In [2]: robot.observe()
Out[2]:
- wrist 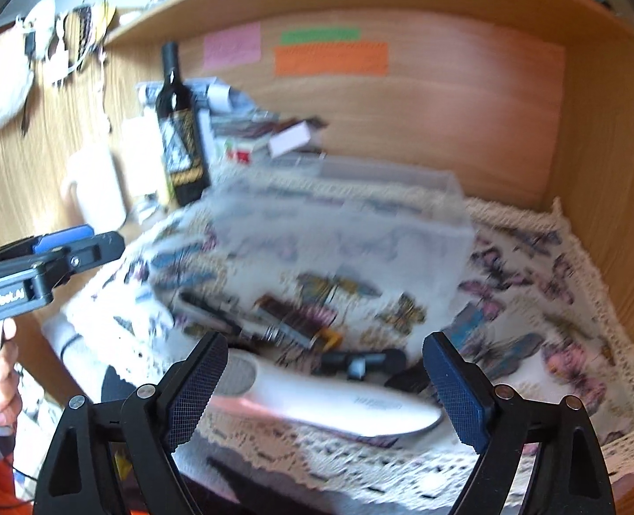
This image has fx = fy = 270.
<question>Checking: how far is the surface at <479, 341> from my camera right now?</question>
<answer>approximately 18.7 centimeters</answer>
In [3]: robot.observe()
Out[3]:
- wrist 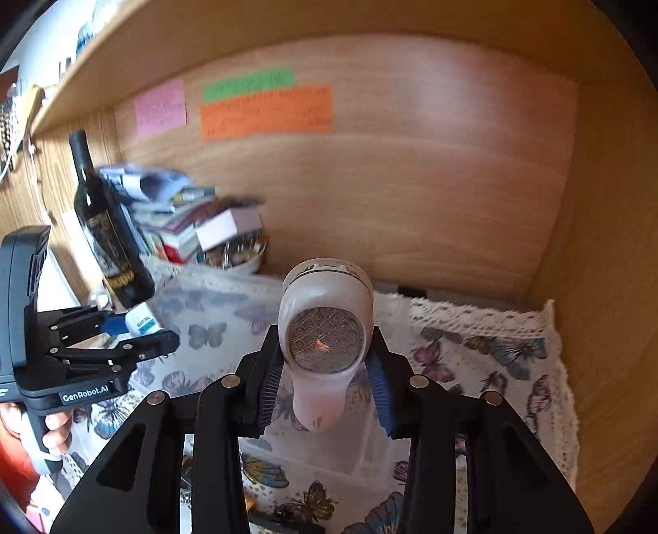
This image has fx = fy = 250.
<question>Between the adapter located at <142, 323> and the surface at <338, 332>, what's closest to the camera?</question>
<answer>the surface at <338, 332></answer>
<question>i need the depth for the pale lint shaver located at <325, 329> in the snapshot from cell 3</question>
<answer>approximately 10.1 centimeters</answer>
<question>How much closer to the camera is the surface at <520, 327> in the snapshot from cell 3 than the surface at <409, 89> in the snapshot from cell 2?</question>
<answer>12.9 centimeters</answer>
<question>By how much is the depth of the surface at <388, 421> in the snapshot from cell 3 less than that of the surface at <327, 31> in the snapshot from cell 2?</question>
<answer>27.9 centimeters</answer>
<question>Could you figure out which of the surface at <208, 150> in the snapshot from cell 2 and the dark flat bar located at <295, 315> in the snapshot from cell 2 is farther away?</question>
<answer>the surface at <208, 150> in the snapshot from cell 2</answer>
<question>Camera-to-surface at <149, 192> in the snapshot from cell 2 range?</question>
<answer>approximately 46.6 centimeters</answer>
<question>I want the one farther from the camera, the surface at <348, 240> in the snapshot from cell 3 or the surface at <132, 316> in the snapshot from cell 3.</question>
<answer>the surface at <348, 240> in the snapshot from cell 3</answer>
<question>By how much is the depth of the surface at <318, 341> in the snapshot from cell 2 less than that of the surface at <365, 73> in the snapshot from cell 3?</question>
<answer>2.9 centimeters</answer>
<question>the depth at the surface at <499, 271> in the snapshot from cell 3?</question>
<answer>approximately 30.5 centimeters</answer>
